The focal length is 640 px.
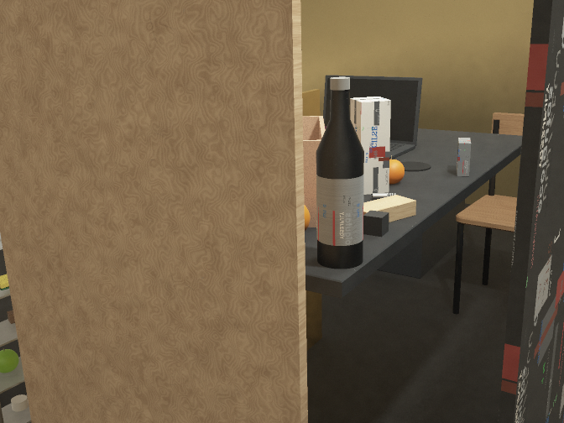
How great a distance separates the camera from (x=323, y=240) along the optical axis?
104.0 cm

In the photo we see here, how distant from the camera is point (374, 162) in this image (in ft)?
4.715

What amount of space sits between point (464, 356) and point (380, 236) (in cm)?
156.6

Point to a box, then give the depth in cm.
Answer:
(463, 157), 157.3 cm

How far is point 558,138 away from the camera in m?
0.882

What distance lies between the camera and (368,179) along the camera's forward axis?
1.445 metres

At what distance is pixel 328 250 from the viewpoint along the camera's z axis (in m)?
1.039

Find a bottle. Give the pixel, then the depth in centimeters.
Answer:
(340, 185), 100.0 centimeters

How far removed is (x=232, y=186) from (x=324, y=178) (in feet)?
0.631

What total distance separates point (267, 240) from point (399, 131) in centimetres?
116.5

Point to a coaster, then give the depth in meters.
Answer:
[415,166], 1.683 meters

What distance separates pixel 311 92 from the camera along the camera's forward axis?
7.771ft

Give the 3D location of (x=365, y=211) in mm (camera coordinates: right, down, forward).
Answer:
(160, -1, 1232)

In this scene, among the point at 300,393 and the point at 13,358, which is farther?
the point at 13,358

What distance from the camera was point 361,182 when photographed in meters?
1.016

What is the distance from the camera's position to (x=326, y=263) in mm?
1048

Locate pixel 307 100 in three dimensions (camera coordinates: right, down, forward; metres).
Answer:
(0.094, -0.407, 2.350)

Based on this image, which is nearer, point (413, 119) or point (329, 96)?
point (413, 119)

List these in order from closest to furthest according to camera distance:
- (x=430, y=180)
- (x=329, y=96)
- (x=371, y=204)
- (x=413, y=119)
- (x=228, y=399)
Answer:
(x=228, y=399), (x=371, y=204), (x=430, y=180), (x=413, y=119), (x=329, y=96)

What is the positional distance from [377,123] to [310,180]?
28.3cm
